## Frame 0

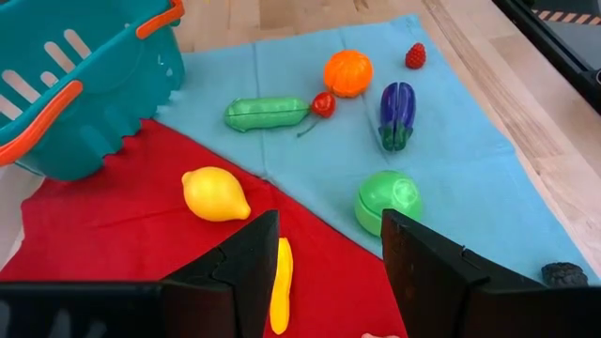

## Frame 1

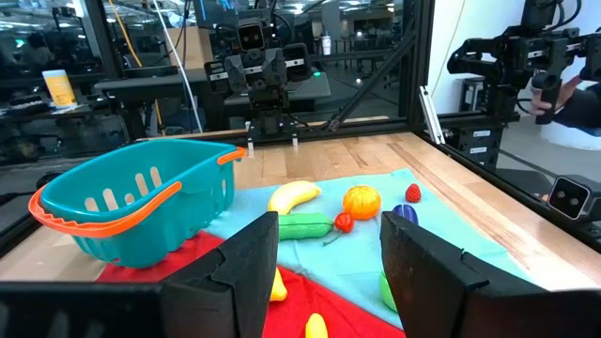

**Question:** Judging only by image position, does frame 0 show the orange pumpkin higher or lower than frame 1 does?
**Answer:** Higher.

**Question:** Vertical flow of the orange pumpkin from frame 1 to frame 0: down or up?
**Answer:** Up.

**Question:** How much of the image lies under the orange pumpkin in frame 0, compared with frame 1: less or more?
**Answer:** More.

